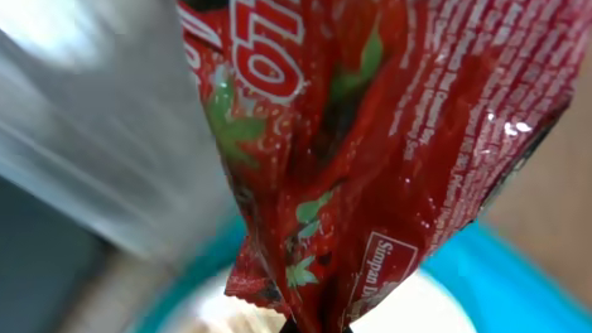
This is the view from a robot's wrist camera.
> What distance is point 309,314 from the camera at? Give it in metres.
0.079 meters
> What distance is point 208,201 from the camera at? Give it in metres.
0.216 meters
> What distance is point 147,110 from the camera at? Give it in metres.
0.208 meters
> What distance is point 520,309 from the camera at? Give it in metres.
0.234 meters
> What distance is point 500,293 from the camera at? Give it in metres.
0.231 meters
